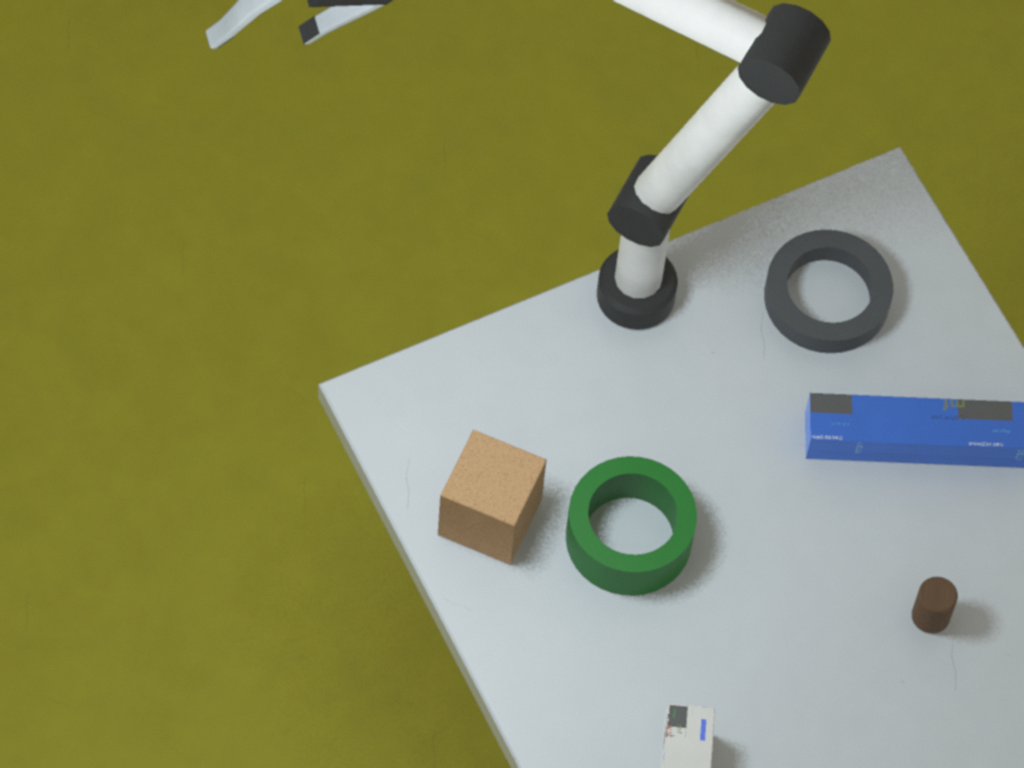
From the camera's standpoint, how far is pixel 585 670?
3.233m

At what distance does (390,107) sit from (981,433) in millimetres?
1345

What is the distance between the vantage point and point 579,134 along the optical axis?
4479 mm

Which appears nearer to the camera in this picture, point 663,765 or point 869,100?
point 663,765

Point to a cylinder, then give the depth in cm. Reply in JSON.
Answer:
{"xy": [934, 605], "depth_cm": 322.4}

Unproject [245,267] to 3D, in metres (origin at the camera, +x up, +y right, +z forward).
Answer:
(0.133, -0.303, 4.377)

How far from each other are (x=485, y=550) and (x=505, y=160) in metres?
1.255

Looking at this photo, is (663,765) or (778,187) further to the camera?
(778,187)

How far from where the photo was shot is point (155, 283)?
14.311 ft

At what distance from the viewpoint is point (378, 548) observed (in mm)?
4221

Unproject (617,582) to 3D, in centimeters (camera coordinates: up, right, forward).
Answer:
(-16.7, 8.9, 324.6)

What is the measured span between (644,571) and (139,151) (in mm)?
1398

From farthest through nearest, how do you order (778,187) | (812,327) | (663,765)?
(778,187) → (812,327) → (663,765)

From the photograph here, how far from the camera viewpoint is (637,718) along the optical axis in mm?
3215

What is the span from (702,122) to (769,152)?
4.611ft

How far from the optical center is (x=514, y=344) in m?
3.374

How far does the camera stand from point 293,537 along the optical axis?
4222mm

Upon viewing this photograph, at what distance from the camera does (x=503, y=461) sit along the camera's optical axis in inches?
127.25
